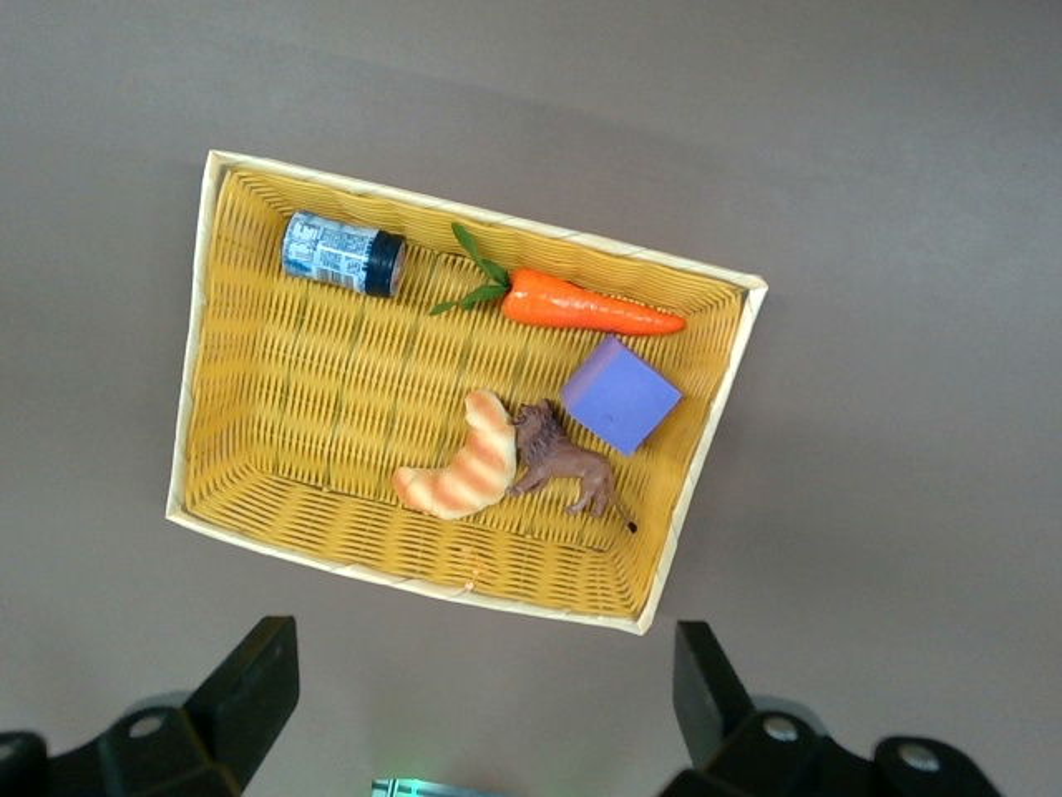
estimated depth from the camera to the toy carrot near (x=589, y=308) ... 48.2cm.
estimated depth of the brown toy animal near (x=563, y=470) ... 51.3cm.
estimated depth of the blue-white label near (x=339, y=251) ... 44.8cm.
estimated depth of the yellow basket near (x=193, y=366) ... 46.0cm.
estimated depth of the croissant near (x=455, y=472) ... 51.3cm.
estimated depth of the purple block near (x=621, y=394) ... 46.4cm.
